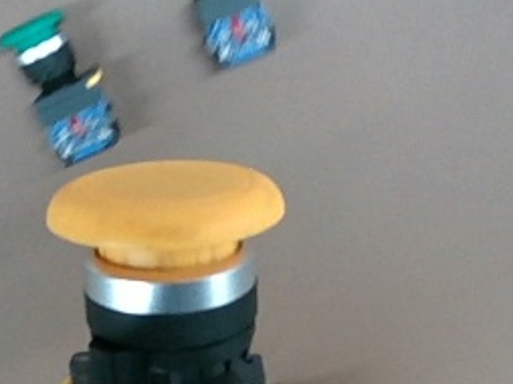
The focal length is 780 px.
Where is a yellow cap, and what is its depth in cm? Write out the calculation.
Position in the image: (168, 215)
Endpoints: (47, 216), (281, 216)
Size in pixels = 281 − 47 = 234 px
Actual size ≈ 4.1 cm
Distance = focal length × actual size / size in pixels = 780 × 4.1 / 234 = 13.7 cm
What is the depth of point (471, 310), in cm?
49.9
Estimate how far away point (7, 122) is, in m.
0.450
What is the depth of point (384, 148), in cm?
46.3
